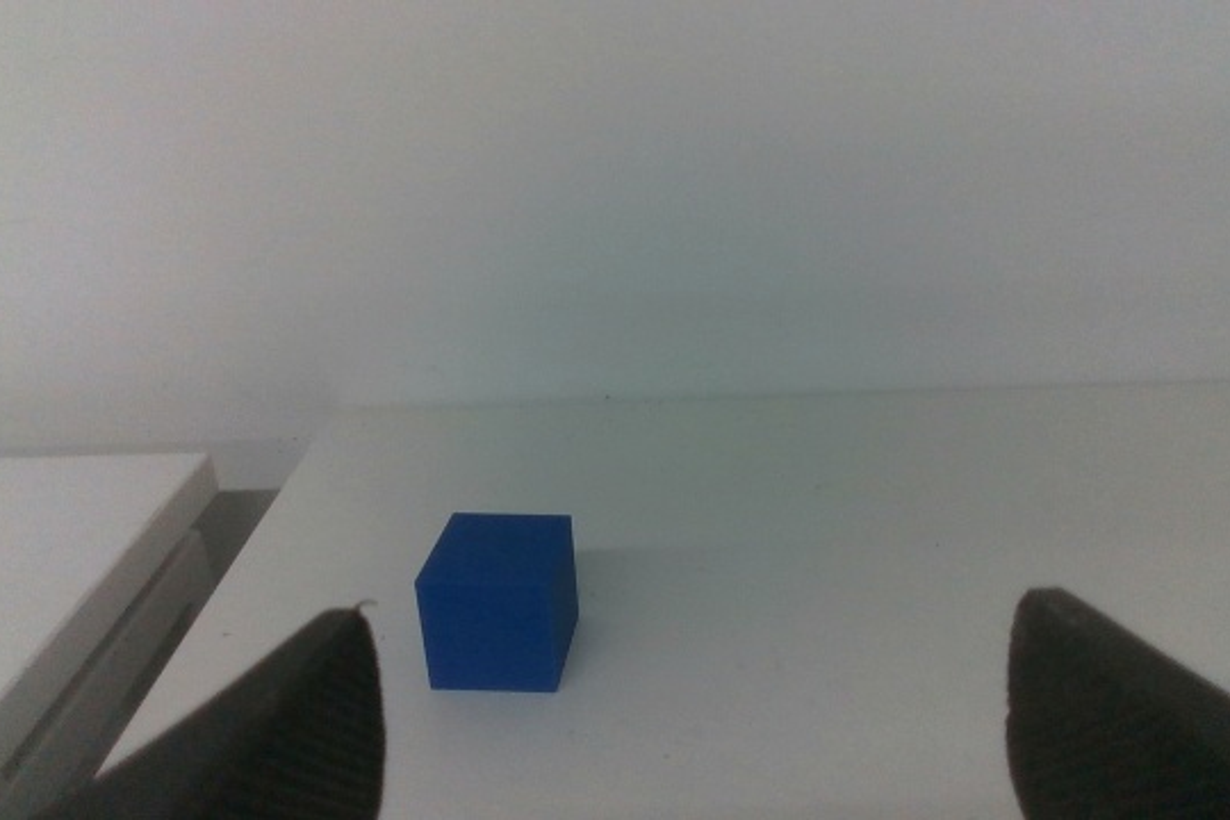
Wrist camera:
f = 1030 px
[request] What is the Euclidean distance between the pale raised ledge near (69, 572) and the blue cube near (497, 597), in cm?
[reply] Straight line: 24.5 centimeters.
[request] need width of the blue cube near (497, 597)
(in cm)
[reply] Something like 6.6 centimeters.
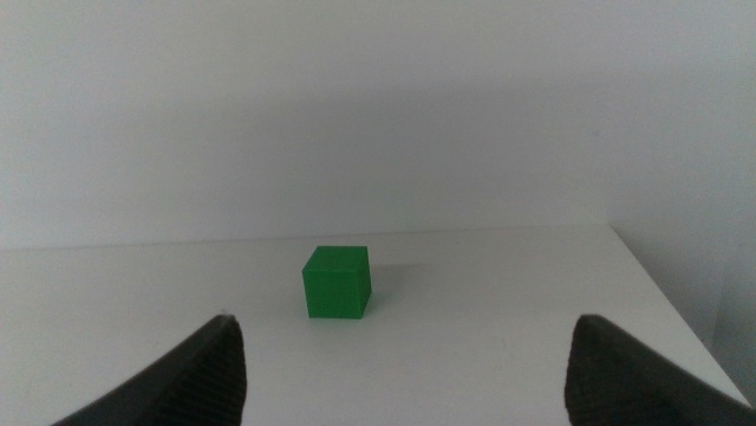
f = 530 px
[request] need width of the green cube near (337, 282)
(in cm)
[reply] Something like 6.4 centimeters.
